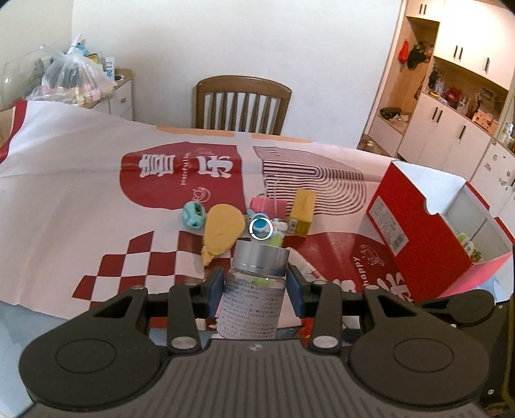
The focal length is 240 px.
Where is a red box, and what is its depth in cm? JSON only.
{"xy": [419, 208], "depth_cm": 27.5}
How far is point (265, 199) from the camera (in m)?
0.34
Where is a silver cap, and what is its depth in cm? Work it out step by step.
Pixel: (254, 257)
Endpoints: (234, 253), (287, 264)
Span in the image = √((287 − 234)² + (264 − 253)²) = 54 px
Physical span ≈ 3.4 cm
Depth = focal length × physical span ÷ span in the image = 240 × 3.4 ÷ 54 = 15.1 cm
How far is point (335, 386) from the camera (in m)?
0.04
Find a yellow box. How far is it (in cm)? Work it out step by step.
Pixel: (301, 216)
Endpoints: (291, 209), (313, 215)
Span in the image = √((313 − 291)² + (215 − 209)²) = 23 px
Physical span ≈ 3.0 cm
Depth = focal length × physical span ÷ span in the image = 240 × 3.0 ÷ 23 = 31.3 cm
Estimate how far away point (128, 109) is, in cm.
92.7
